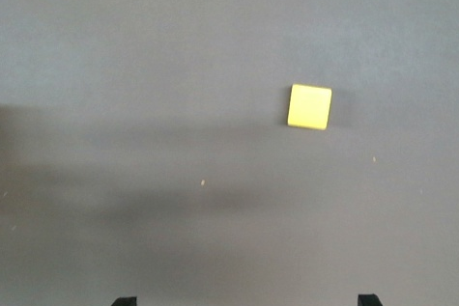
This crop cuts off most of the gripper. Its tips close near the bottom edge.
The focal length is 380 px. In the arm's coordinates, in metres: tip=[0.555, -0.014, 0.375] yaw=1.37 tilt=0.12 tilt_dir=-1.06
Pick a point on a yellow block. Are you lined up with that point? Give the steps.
Yellow block: pixel (309, 106)
Spot straight below the gripper: (287, 157)
Error right in the image: about 0.030 m
Error up in the image: about 0.072 m
Image right, in the arm's axes = (cos(yaw), sin(yaw)) = (cos(1.37), sin(1.37)) = (0.199, 0.980)
Image up, in the arm's axes = (-sin(yaw), cos(yaw)) = (-0.980, 0.199)
Move = error right * image right + error up * image up = 0.030 * (0.199, 0.980) + 0.072 * (-0.980, 0.199) = (-0.065, 0.044) m
Goal = tip + move = (0.555, -0.014) + (-0.065, 0.044) = (0.490, 0.030) m
Length of the move = sqrt((-0.065)^2 + 0.044^2) = 0.078 m
Lined up (within 0.02 m)? 0.078 >= 0.02, so no
